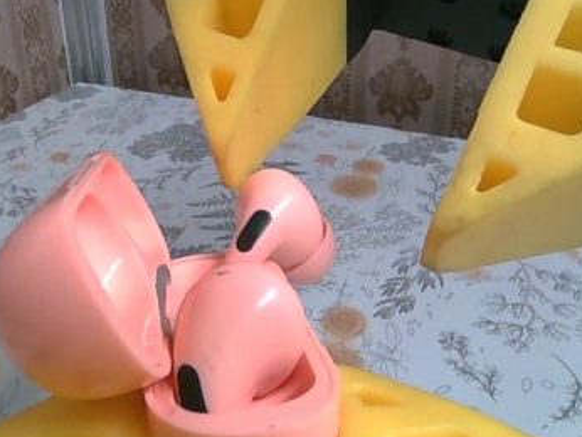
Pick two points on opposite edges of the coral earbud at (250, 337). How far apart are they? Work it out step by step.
True size ~ 1.6 cm
Edges: (175, 337), (306, 337)
Size in the image = 306 - 175 = 131 px
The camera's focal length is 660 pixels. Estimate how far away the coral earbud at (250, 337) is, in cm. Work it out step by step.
Depth = focal length * true size / size in the image = 660 * 1.6 / 131 = 8.1 cm
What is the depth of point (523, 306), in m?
0.408
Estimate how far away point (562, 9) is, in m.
0.102
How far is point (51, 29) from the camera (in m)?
0.805
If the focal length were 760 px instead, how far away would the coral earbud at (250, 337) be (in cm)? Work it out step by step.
Depth = focal length * true size / size in the image = 760 * 1.6 / 131 = 9.3 cm
